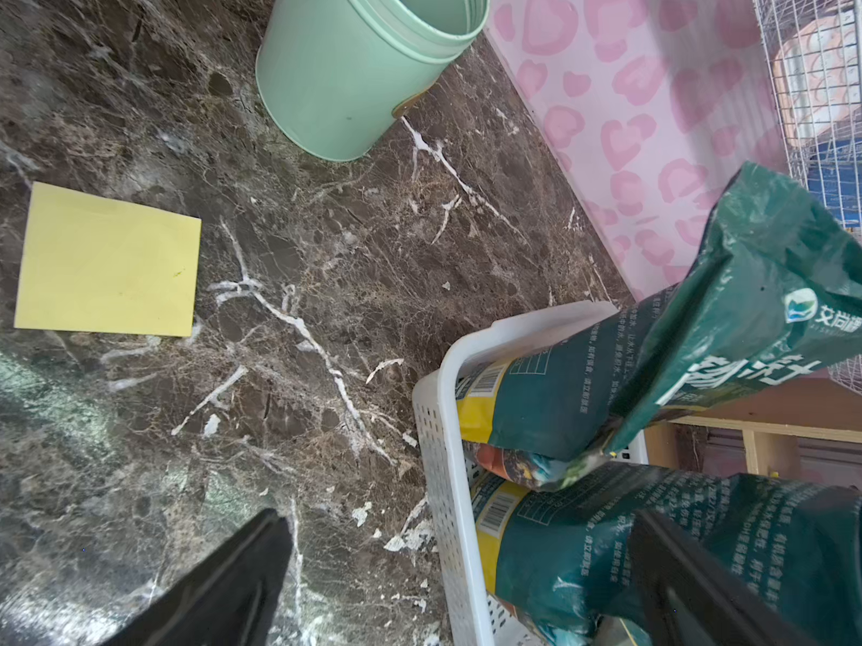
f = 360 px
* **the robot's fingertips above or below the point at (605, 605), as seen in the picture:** Above.
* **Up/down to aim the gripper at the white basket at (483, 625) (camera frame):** Down.
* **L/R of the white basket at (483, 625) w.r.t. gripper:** Right.
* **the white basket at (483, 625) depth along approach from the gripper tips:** 7 centimetres.
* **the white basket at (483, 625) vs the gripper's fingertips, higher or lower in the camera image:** Lower.
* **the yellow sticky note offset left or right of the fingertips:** Left by 21 centimetres.
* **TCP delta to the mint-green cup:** Left by 7 centimetres; up by 12 centimetres; forward by 20 centimetres.
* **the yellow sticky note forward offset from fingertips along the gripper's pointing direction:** 15 centimetres.
